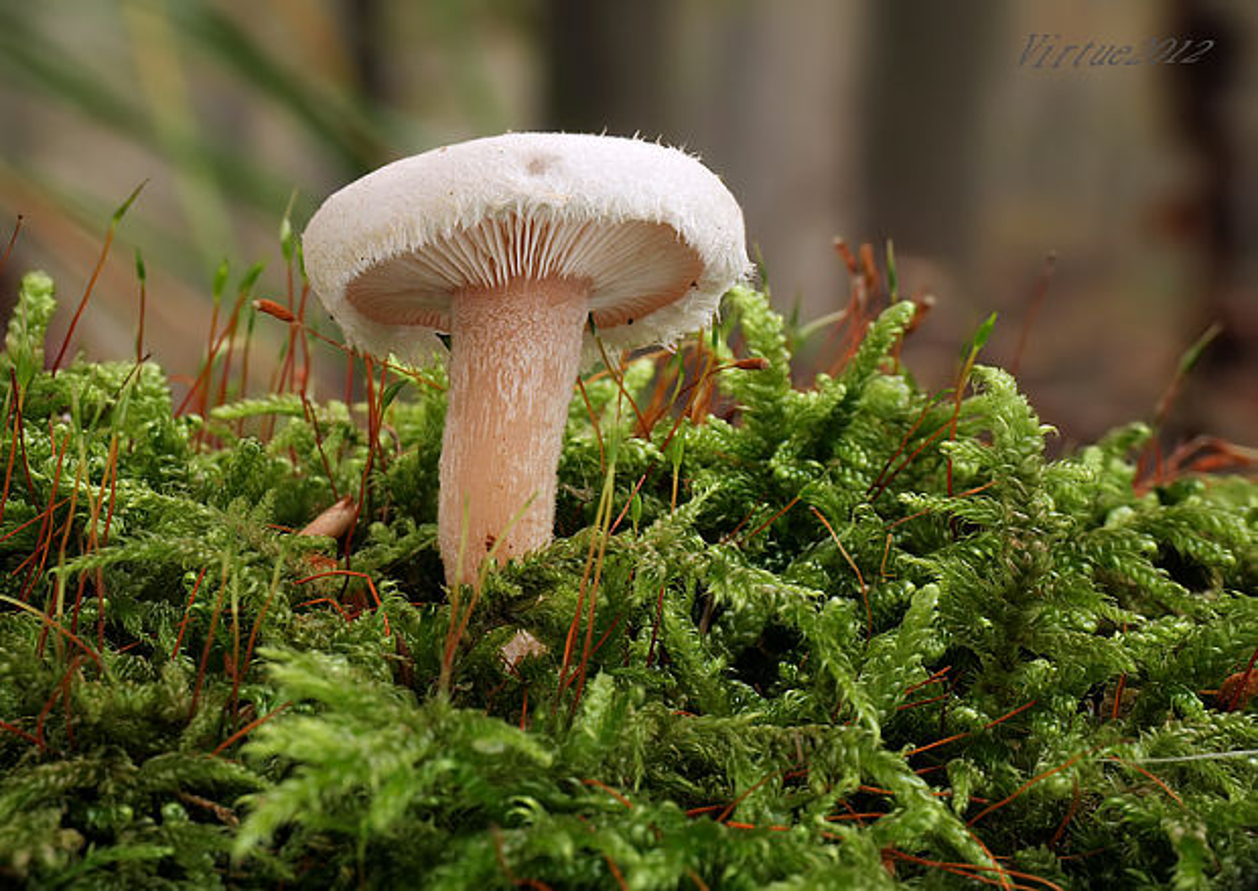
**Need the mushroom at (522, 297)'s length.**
~4.5 centimeters

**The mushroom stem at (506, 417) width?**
~1.2 centimeters

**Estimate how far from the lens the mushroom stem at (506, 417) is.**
~10.3 centimeters

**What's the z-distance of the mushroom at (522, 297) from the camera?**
~10.2 centimeters

